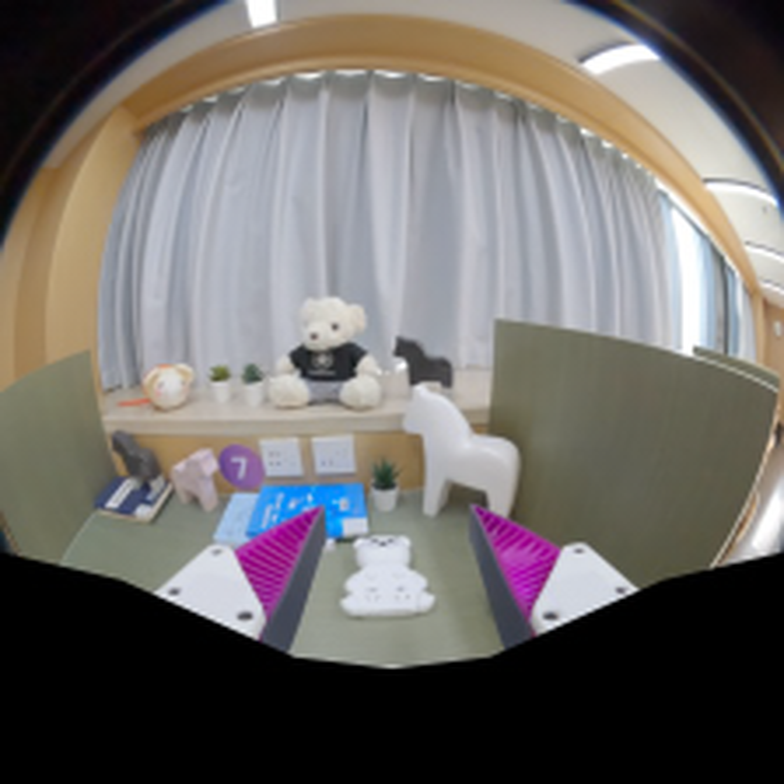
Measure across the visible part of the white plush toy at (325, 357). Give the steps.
Physical size ≈ 22.7 cm
Opposite edges: (325, 299), (325, 400)
Apparent size = 400 − 299 = 101 px
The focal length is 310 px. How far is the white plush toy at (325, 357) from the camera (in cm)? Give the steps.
Distance = focal length × physical size ÷ apparent size = 310 × 22.7 ÷ 101 = 69.7 cm
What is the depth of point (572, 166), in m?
0.843
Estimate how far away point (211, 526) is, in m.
0.517
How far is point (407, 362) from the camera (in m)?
0.702
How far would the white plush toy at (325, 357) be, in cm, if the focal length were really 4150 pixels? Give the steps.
Distance = focal length × physical size ÷ apparent size = 4150 × 22.7 ÷ 101 = 932.7 cm
